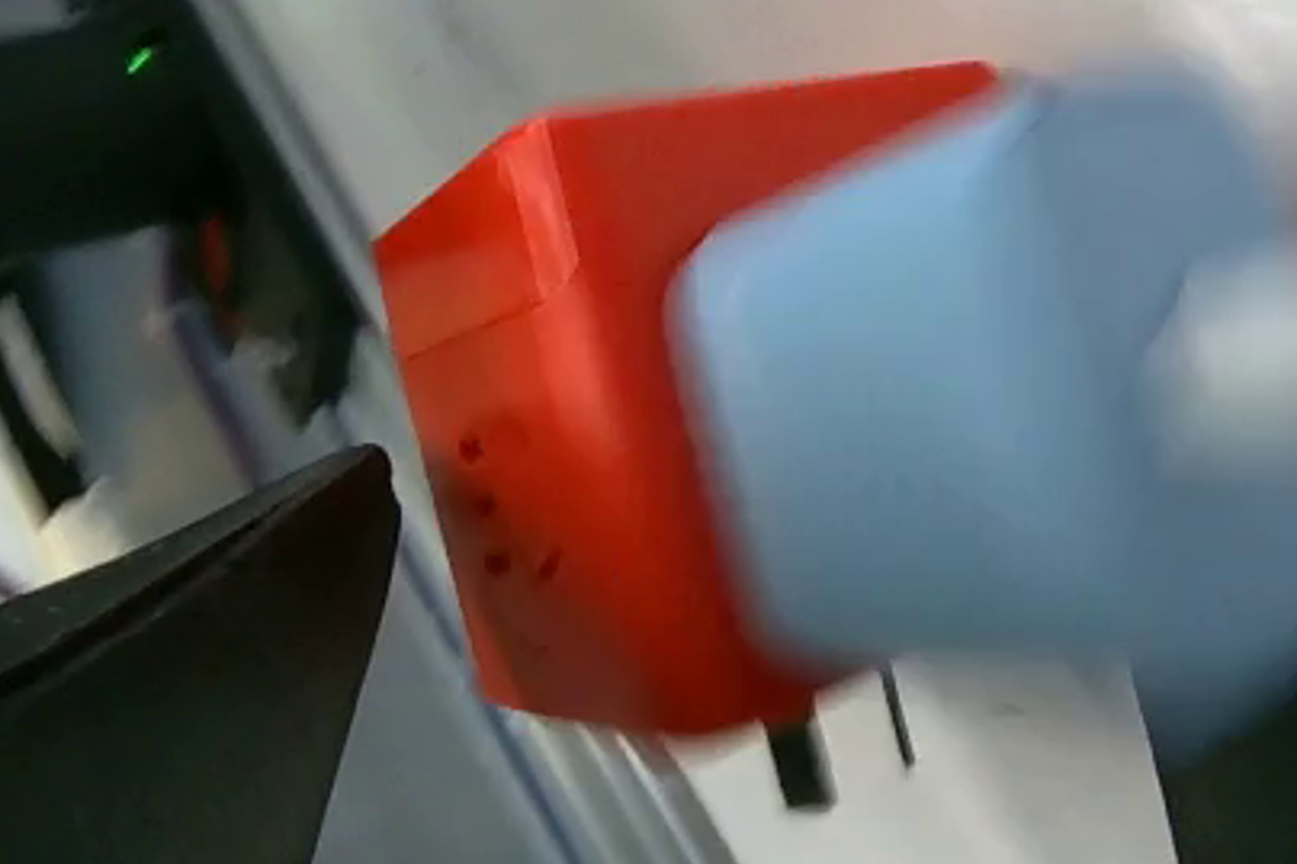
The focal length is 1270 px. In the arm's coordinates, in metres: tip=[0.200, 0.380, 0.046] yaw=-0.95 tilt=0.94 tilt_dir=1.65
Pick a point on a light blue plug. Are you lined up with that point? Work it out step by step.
Light blue plug: pixel (1025, 390)
Going straight down, the gripper lands at: (748, 474)
Error right in the picture ≈ 0.055 m
Error up in the picture ≈ 0.041 m
Picture right, in the arm's axes = (cos(yaw), sin(yaw)) = (cos(-0.95), sin(-0.95)) = (0.582, -0.813)
Picture up, in the arm's axes = (-sin(yaw), cos(yaw)) = (0.813, 0.582)
Move = error right * picture right + error up * picture up = 0.055 * (0.582, -0.813) + 0.041 * (0.813, 0.582) = (0.065, -0.021) m
Target = tip + move = (0.200, 0.380) + (0.065, -0.021) = (0.265, 0.359) m
Length of the move = sqrt(0.065^2 + (-0.021)^2) = 0.068 m
Lined up (within 0.02 m)? 0.068 >= 0.02, so no
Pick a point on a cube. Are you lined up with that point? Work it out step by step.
Cube: pixel (544, 422)
Going straight down, the gripper lands at: (748, 474)
Error right in the picture ≈ 0.008 m, ignoring height (the point only appears left of the landing spot because of the viewpoint)
Error up in the picture ≈ 0.021 m
Picture right, in the arm's axes = (cos(yaw), sin(yaw)) = (cos(-0.95), sin(-0.95)) = (0.582, -0.813)
Picture up, in the arm's axes = (-sin(yaw), cos(yaw)) = (0.813, 0.582)
Move = error right * picture right + error up * picture up = 0.008 * (0.582, -0.813) + 0.021 * (0.813, 0.582) = (0.022, 0.006) m
Target = tip + move = (0.200, 0.380) + (0.022, 0.006) = (0.222, 0.386) m
Length of the move = sqrt(0.022^2 + 0.006^2) = 0.023 m
Lined up (within 0.02 m)? 0.023 >= 0.02, so no
